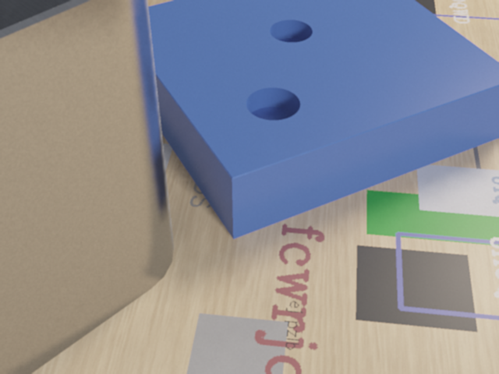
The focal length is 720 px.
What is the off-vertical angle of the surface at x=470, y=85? About 90 deg
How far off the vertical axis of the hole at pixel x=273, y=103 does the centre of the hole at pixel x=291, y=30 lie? About 0.07 m
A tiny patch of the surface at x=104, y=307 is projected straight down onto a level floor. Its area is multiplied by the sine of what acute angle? About 0 deg
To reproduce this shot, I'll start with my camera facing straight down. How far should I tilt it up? About 46 deg
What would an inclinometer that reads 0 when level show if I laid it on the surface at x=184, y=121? About 89 deg
